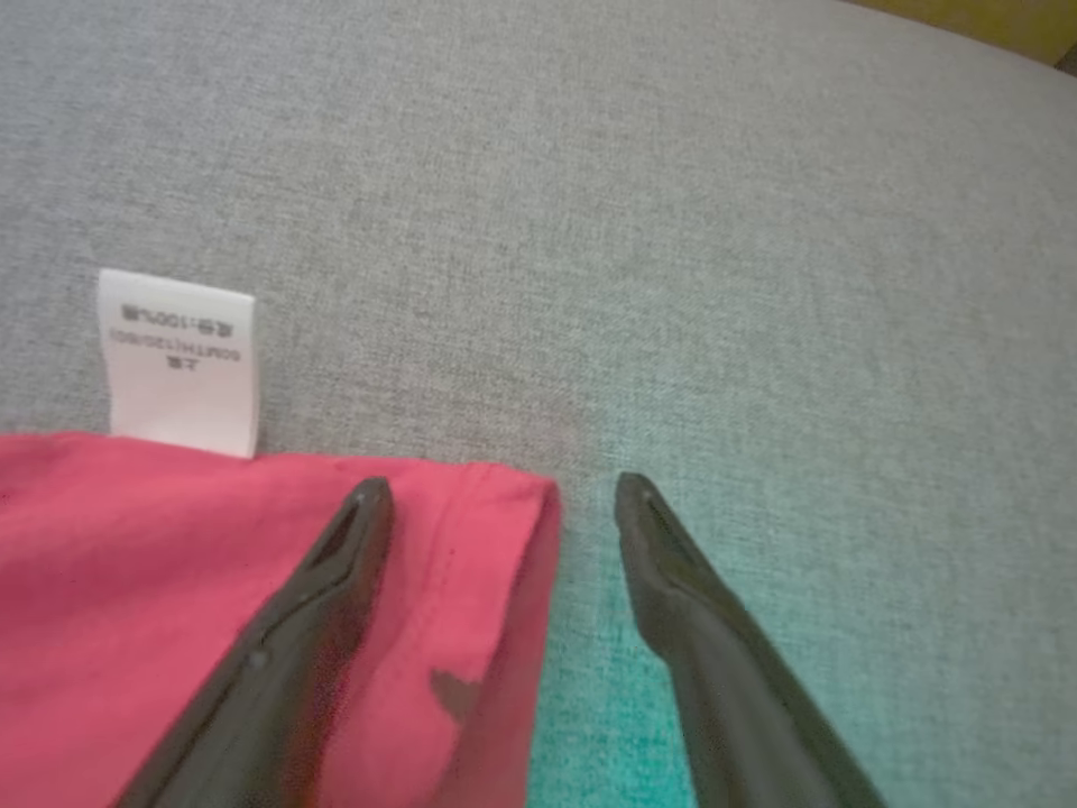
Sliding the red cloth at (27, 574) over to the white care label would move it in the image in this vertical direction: up.
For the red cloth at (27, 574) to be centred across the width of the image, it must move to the right.
